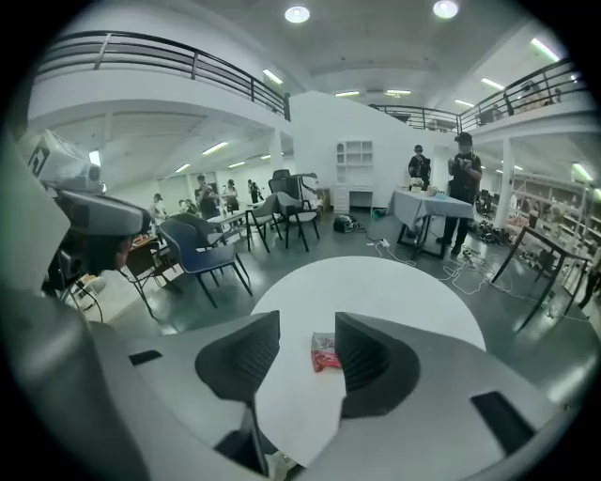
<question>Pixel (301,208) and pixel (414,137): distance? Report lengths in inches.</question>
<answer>149.7 inches.</answer>
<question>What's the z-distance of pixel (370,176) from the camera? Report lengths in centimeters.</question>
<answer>351.1 centimeters.</answer>
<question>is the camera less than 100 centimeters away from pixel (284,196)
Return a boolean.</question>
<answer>False</answer>
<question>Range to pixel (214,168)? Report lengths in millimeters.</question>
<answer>4745 millimeters.</answer>
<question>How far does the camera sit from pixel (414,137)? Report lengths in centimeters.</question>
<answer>269.6 centimeters.</answer>
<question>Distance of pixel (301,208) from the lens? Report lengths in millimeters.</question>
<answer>2223 millimeters.</answer>
